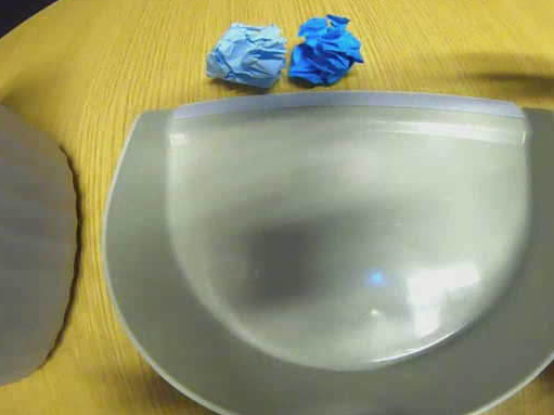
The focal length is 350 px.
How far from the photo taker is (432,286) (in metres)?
0.133

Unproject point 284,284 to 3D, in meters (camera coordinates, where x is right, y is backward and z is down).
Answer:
(0.003, -0.146, 0.037)

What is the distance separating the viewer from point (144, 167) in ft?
0.524

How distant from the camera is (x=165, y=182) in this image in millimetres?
167

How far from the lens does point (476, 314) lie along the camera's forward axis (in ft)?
0.404

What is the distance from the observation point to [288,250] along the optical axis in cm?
15.0

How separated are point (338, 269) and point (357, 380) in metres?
0.054

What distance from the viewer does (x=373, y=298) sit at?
0.136 metres

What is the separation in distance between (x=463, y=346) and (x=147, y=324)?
0.422 ft

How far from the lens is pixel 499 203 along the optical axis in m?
0.137

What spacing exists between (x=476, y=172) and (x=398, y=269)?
2.56 inches

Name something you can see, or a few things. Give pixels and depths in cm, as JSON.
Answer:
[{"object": "dustpan", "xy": [351, 238], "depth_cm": 14.7}]

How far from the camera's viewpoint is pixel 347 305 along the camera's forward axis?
138 millimetres

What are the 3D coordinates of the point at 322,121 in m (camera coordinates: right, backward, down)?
(0.020, -0.159, -0.047)

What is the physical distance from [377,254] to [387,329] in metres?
0.037
